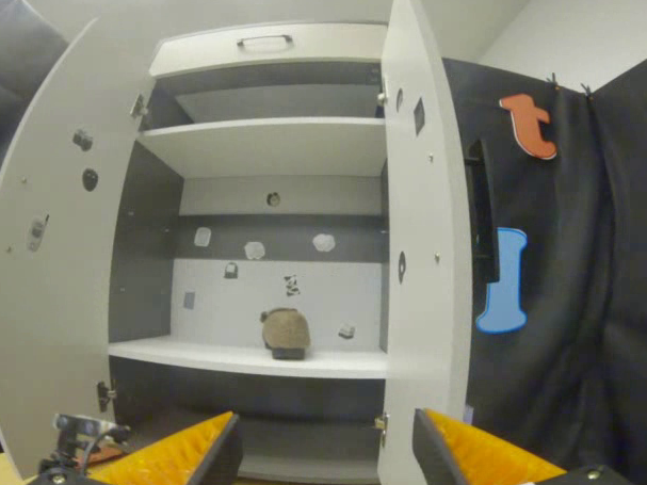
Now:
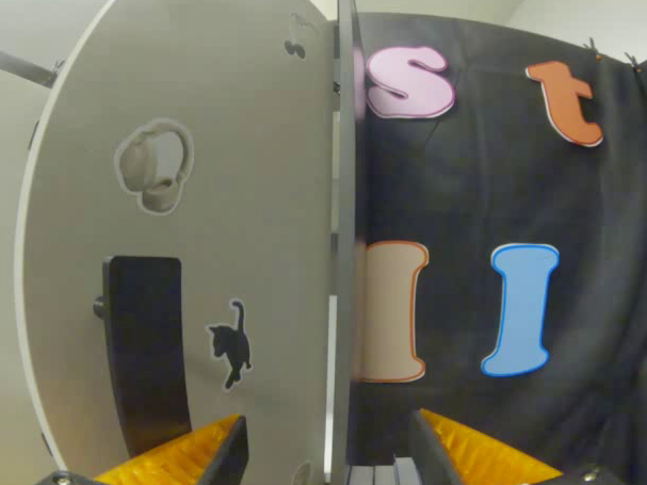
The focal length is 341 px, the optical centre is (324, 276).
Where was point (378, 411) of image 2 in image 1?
hidden
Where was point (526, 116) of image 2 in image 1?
[498, 137]
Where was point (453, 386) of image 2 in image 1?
hidden
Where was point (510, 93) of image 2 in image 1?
[486, 119]
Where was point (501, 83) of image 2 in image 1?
[480, 111]
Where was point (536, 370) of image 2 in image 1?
[519, 329]
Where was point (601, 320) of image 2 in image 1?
[565, 288]
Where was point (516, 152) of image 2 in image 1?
[491, 163]
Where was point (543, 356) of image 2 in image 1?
[522, 318]
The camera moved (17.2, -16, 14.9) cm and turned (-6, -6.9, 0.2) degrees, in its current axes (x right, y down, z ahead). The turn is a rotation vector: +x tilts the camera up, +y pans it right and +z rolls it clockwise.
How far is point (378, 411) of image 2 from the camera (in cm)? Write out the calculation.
Same point in image 1: hidden, so can't triangulate
Depth by eye ≈ 69.6 cm
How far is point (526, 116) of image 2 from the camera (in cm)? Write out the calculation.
Same point in image 1: (498, 137)
Lens distortion: too large to triangulate
Depth by eye ≈ 59.0 cm
